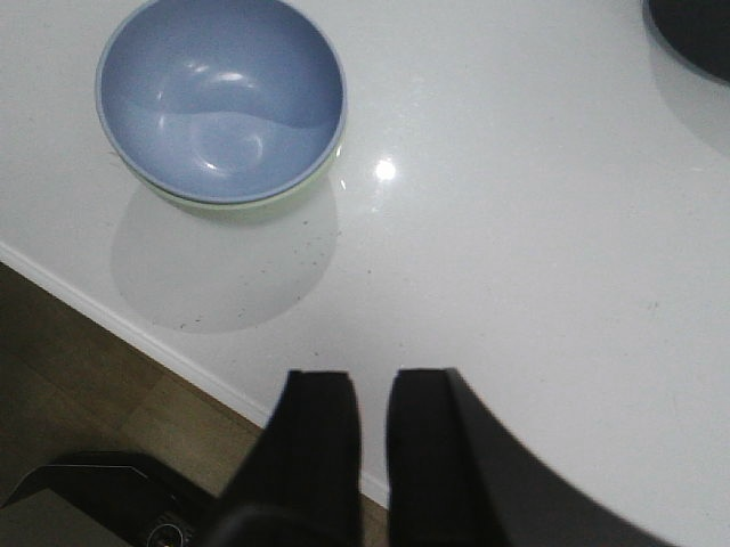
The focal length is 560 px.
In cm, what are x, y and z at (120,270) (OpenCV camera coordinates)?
(-14.7, 0.6, 34.5)

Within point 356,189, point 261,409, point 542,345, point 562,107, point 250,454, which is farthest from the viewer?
point 562,107

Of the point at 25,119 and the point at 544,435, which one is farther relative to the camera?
the point at 25,119

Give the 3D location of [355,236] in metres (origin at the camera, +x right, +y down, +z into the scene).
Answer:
(-0.004, -0.015, 0.361)

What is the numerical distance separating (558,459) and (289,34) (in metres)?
0.293

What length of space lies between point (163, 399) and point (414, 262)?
869 mm

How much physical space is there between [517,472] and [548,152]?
345mm

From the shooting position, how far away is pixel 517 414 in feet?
1.051

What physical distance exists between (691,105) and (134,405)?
1.014m

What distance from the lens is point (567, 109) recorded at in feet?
1.341

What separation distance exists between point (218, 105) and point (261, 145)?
0.038 metres

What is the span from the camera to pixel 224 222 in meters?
0.361

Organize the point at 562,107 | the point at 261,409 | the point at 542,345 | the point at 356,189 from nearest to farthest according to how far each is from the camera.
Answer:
the point at 261,409
the point at 542,345
the point at 356,189
the point at 562,107

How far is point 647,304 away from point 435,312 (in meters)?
0.132

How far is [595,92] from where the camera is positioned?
41.6 cm

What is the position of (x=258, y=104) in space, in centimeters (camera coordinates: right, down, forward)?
(-6.8, -10.3, 37.1)

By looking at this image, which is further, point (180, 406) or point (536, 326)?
point (180, 406)

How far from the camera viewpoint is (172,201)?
1.003 ft

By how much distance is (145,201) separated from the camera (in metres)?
0.366

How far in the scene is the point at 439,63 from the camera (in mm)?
422

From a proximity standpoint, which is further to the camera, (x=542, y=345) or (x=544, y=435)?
(x=542, y=345)

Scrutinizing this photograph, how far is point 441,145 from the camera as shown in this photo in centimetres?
39.2

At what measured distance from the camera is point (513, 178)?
383 millimetres
